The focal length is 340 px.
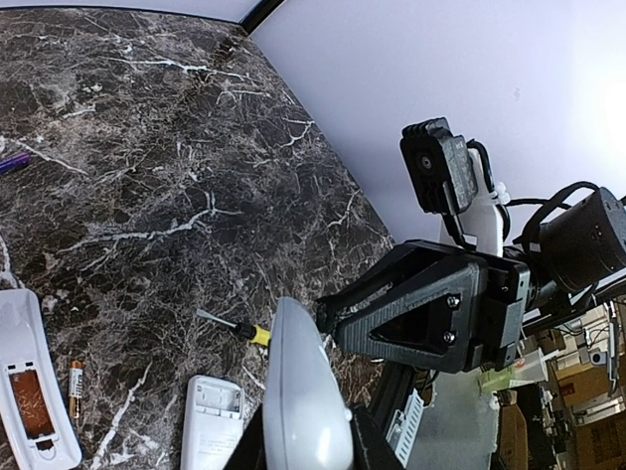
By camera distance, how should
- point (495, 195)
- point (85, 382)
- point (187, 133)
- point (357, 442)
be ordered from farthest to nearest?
point (187, 133)
point (85, 382)
point (495, 195)
point (357, 442)

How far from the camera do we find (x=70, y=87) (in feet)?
0.94

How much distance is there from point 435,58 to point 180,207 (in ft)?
1.92

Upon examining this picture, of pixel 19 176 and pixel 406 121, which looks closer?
pixel 19 176

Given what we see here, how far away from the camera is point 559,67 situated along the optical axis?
19.84 inches

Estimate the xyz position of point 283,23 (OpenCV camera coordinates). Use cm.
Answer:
(-6.8, -51.4, 71.8)

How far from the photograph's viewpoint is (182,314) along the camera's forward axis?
0.970 ft

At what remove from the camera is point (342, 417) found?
0.07 metres

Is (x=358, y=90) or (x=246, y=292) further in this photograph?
(x=358, y=90)

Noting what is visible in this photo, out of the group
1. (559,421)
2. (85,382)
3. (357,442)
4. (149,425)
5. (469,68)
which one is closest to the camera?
(357,442)

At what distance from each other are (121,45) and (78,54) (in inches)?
3.05

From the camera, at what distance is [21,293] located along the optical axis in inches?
7.02

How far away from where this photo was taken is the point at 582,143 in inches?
21.08

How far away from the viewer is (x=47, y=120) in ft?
0.84

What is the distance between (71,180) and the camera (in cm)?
25.9

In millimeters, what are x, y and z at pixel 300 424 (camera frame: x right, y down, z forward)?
(-2, 38, 60)

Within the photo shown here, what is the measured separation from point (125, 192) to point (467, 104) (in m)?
0.64

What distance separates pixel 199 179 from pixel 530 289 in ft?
1.17

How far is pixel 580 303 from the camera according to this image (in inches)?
9.11

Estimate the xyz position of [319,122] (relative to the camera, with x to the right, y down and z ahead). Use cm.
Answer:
(1.6, -26.5, 77.7)

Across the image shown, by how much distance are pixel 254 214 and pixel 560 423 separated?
13.923ft

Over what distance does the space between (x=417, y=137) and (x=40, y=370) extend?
0.930ft

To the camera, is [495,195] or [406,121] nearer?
[495,195]
